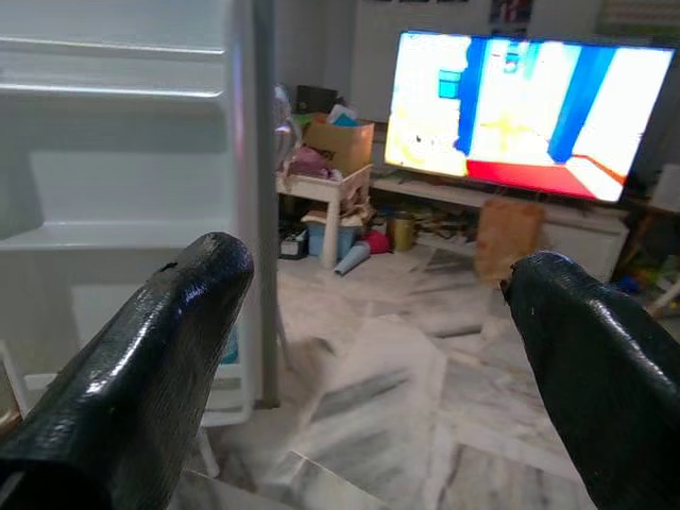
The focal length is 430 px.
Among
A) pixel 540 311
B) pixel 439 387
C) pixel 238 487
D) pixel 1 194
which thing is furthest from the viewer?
pixel 439 387

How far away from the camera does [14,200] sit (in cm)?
59.9

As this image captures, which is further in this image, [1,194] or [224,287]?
[1,194]

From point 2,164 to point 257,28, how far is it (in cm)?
39.1

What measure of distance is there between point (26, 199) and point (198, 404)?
0.686 meters

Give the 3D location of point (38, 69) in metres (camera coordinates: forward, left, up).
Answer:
(0.516, 0.363, 0.219)

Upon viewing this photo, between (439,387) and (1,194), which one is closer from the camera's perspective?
(1,194)

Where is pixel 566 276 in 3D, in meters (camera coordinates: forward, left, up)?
(0.084, -0.045, -0.005)

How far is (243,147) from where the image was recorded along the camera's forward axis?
0.574 metres

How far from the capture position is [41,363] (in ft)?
2.232

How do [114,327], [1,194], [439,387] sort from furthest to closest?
[439,387]
[1,194]
[114,327]

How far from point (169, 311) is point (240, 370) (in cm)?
69.7

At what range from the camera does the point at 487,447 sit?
105.7 cm

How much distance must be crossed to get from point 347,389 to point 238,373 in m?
0.558

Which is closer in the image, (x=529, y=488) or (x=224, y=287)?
(x=224, y=287)

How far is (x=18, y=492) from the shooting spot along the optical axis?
0.068 metres

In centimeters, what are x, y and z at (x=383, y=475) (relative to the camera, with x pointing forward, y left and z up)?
(97.8, -9.8, -51.2)

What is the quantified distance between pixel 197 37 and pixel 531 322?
582 mm

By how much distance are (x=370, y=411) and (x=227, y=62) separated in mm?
926

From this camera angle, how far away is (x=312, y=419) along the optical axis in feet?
3.643

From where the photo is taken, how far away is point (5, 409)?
0.750 m

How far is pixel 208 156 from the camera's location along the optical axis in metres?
0.628

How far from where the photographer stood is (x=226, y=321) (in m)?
0.093
